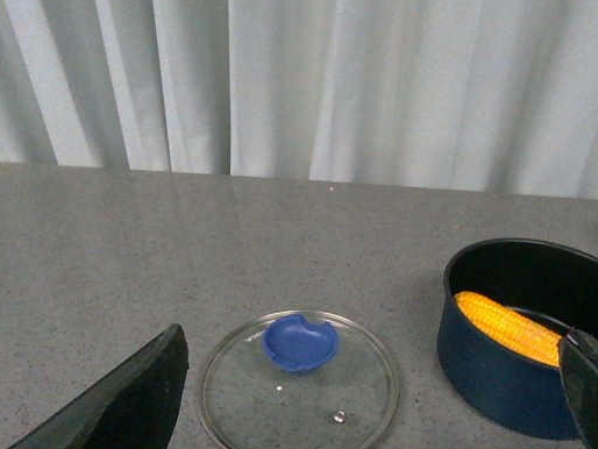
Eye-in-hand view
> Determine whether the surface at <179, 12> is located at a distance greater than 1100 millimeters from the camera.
No.
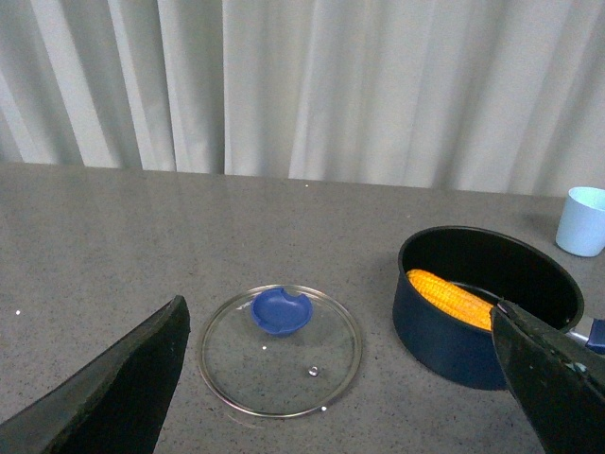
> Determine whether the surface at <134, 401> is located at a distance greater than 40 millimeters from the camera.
Yes.
